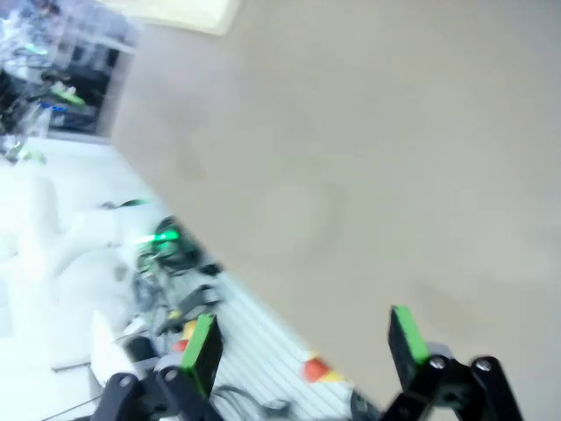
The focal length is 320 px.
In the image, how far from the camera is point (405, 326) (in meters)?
0.109

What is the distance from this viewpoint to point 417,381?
0.266 feet

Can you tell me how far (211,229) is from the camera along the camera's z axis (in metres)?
0.481

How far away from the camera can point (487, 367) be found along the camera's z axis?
0.076 metres

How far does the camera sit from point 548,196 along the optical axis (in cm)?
20.5

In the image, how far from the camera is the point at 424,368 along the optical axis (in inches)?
3.37
